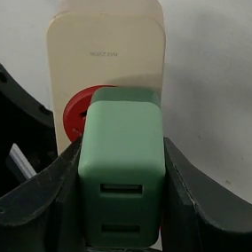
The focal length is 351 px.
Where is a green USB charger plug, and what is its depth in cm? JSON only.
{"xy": [120, 169], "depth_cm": 10.7}
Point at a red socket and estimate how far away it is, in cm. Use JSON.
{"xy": [74, 114], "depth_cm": 14.5}
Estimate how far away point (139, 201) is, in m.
0.112
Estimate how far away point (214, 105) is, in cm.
22.0
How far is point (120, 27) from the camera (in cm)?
12.7
